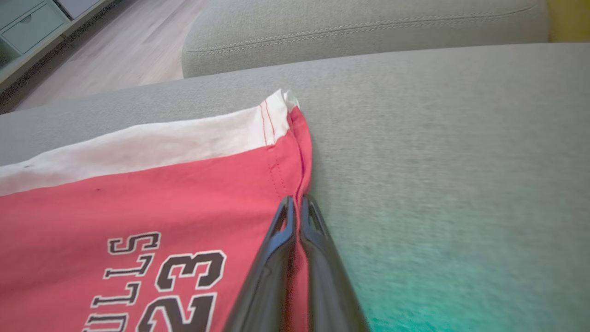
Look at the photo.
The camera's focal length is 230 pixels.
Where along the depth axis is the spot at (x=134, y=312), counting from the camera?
Measured from the camera, the spot at (x=134, y=312) is 3.4 in away.
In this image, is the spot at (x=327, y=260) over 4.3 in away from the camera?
No.
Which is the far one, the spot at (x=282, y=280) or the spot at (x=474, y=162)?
Of the two, the spot at (x=282, y=280) and the spot at (x=474, y=162), the farther is the spot at (x=474, y=162).
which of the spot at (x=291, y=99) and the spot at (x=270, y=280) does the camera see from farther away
From the camera's viewpoint, the farther of the spot at (x=291, y=99) and the spot at (x=270, y=280) is the spot at (x=291, y=99).
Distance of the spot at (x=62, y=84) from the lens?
The depth of the spot at (x=62, y=84) is 53.2 in.
